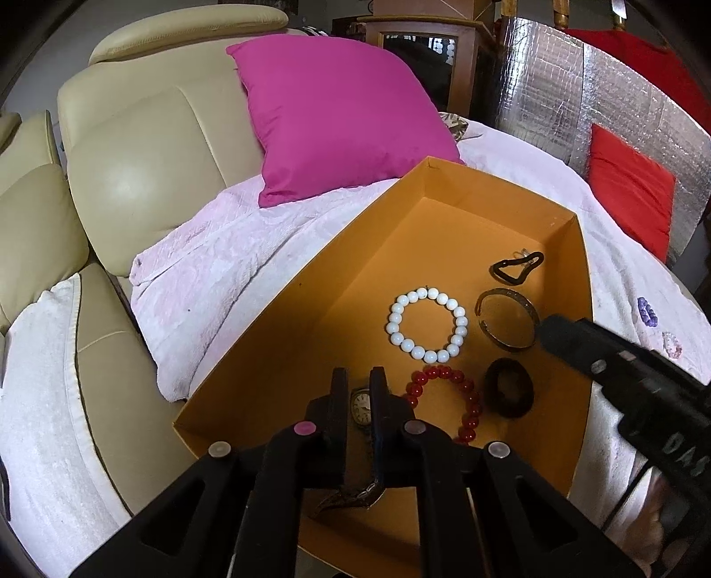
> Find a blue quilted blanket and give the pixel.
no blue quilted blanket visible
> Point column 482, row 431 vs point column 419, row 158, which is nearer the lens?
point column 482, row 431
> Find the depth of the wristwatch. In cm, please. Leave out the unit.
15.8
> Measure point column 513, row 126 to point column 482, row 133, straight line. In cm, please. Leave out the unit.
47.2
